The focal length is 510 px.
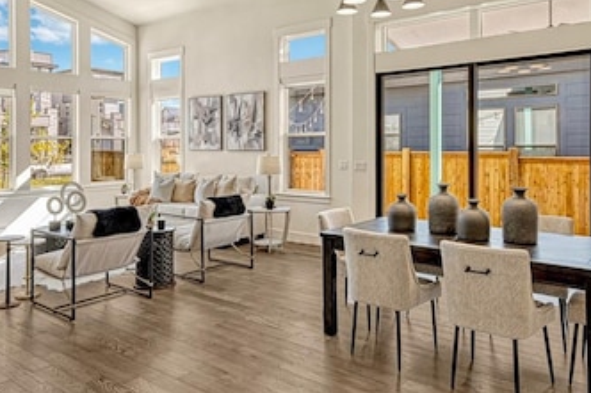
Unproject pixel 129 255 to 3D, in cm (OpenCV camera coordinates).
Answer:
(-153, 51, 469)

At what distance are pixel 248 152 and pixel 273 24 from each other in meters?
2.00

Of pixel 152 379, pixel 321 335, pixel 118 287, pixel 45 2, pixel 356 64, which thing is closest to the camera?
pixel 152 379

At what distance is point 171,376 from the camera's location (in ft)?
10.6

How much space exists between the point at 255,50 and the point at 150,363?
17.7ft

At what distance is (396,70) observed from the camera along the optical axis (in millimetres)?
6160

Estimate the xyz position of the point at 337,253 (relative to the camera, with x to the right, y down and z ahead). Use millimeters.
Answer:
(322, 427, 4145)

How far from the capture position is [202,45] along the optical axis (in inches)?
329

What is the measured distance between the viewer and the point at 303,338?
153 inches

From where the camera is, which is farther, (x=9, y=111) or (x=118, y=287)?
(x=9, y=111)

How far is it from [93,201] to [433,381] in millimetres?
7348

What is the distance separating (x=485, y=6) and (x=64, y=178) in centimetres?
700

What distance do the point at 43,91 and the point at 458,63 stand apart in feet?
21.1

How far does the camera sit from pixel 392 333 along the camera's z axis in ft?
13.2

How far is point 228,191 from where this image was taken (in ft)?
24.4

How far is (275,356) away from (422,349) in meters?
1.02

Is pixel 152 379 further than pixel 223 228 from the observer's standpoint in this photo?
No

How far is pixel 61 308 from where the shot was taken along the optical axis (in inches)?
175

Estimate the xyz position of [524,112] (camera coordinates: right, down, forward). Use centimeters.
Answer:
(240, -91, 539)

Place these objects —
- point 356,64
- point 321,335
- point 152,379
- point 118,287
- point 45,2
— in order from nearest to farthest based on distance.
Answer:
point 152,379 → point 321,335 → point 118,287 → point 356,64 → point 45,2

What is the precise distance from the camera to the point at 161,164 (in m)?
9.46

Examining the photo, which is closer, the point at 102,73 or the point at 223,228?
the point at 223,228

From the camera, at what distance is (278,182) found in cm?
758
